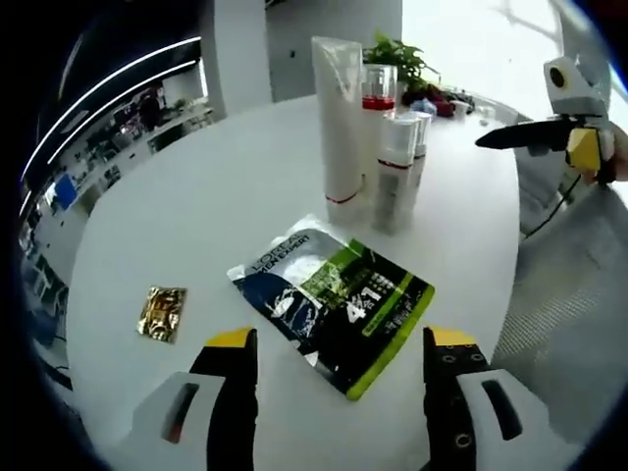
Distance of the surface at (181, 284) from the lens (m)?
Close to 0.180 m.
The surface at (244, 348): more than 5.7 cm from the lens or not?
yes
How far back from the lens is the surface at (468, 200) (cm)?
It's roughly 26.7 cm from the lens.
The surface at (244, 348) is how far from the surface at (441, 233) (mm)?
~226 mm
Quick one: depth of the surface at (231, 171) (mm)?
The surface at (231, 171) sits about 346 mm away.
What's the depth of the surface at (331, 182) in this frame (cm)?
Depth: 19.4 cm.
